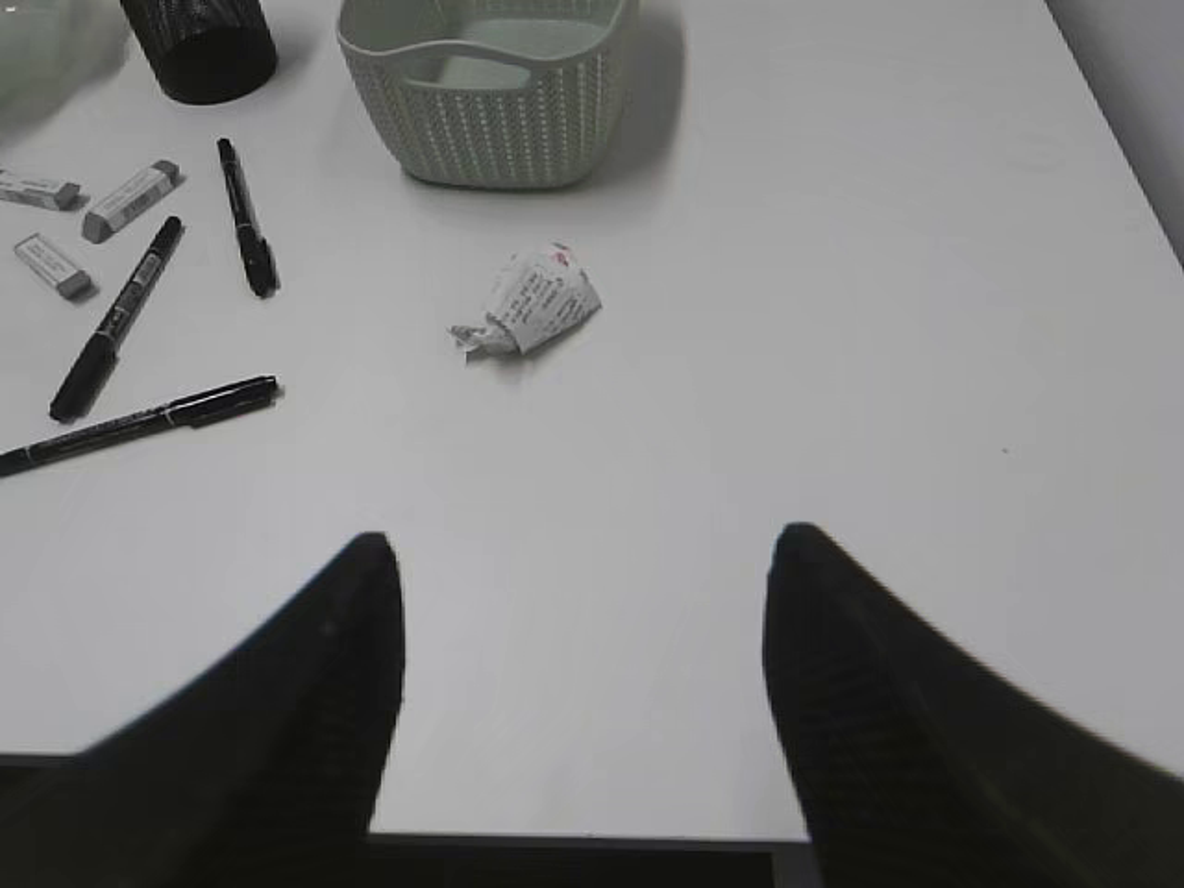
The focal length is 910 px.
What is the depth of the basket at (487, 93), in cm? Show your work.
Physical size ≈ 13.8 cm
Edge pixels: (359, 94), (624, 94)
Apparent size = 624 - 359 = 265 px
Distance = focal length * physical size / apparent size = 910 * 13.8 / 265 = 47.4 cm
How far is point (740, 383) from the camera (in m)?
0.42
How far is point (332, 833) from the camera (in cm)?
9.3
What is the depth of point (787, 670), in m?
0.11
